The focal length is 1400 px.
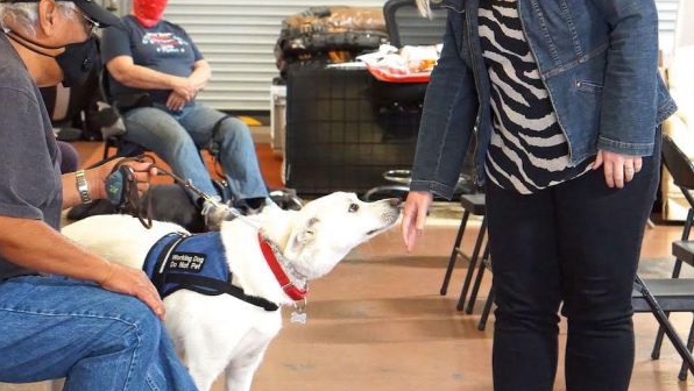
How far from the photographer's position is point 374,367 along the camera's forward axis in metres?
4.84

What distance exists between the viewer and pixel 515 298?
3.17 m

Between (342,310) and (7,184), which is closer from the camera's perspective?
(7,184)

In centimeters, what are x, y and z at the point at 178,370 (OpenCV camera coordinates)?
(-38, 40, 316)

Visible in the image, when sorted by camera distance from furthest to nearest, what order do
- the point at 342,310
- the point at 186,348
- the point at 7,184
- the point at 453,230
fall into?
the point at 453,230, the point at 342,310, the point at 186,348, the point at 7,184

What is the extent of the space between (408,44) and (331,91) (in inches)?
60.9

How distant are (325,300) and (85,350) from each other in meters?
3.09

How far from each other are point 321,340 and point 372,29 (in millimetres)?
4799

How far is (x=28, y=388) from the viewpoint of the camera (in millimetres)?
4420

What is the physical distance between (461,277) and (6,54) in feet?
12.7

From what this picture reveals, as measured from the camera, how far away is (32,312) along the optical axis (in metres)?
2.87

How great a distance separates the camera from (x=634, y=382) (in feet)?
15.2

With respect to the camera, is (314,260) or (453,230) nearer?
(314,260)

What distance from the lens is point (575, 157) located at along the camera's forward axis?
295cm

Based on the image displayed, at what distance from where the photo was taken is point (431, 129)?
3.31 meters

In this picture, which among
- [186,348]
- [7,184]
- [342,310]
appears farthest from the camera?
[342,310]

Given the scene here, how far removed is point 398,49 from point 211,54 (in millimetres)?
4055

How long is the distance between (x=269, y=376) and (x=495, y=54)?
1.95 m

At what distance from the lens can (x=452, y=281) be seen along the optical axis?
6.44m

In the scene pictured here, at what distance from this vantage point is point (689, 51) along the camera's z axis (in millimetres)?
8643

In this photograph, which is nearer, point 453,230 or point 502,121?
point 502,121

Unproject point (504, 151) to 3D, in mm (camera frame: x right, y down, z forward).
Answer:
(343, -95, 3077)

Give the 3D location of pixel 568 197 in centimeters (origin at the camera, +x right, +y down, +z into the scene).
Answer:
(47, 0, 302)
